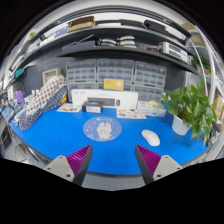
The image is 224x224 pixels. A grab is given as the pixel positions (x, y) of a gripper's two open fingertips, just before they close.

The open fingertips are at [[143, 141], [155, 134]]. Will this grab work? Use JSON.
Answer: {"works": true}

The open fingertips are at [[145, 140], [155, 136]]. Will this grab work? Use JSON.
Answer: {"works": true}

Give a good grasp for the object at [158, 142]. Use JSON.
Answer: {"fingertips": [[146, 142], [160, 142]]}

